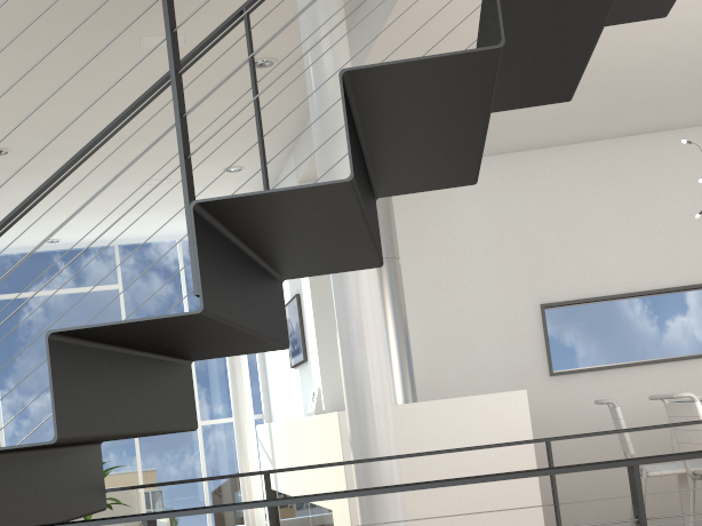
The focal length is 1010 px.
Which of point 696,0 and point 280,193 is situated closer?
point 280,193

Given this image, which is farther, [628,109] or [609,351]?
[609,351]

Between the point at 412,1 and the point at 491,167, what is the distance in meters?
2.38

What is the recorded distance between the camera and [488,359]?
568 cm

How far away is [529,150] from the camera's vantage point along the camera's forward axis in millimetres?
5836

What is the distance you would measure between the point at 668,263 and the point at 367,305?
10.2 ft

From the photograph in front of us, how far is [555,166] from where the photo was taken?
19.1 ft

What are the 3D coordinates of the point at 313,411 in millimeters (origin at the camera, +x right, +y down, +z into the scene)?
(-192, 765, 5194)

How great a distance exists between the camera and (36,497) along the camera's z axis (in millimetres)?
1985

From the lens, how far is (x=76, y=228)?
7.29 m

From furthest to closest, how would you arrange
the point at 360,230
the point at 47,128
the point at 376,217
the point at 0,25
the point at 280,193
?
the point at 47,128 > the point at 0,25 > the point at 376,217 > the point at 360,230 > the point at 280,193

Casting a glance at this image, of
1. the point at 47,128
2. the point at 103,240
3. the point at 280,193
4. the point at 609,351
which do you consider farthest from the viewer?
the point at 103,240

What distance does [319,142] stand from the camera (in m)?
3.19

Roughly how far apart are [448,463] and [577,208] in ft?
7.94

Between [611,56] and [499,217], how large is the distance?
5.08ft

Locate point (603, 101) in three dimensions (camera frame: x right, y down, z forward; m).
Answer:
(1.23, -0.78, 5.04)

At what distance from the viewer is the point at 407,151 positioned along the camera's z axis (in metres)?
2.05

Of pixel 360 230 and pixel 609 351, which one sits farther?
pixel 609 351

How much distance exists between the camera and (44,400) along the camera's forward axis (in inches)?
306

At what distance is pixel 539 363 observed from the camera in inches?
223

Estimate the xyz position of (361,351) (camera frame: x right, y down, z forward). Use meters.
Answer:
(0.03, 0.27, 3.07)

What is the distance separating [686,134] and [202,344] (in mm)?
4418

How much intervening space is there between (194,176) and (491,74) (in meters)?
4.80
